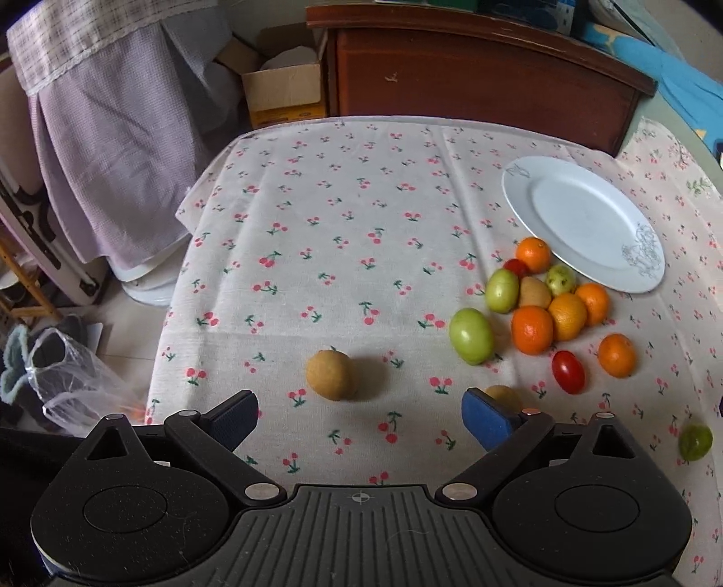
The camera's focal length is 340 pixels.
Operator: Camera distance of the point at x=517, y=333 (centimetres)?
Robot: 20.0 centimetres
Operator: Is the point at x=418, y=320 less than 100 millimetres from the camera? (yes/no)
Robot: no
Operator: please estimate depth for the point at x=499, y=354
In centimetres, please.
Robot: 21.0 centimetres
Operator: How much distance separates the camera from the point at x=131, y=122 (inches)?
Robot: 13.8 inches
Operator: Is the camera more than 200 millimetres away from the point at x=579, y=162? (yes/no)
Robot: yes
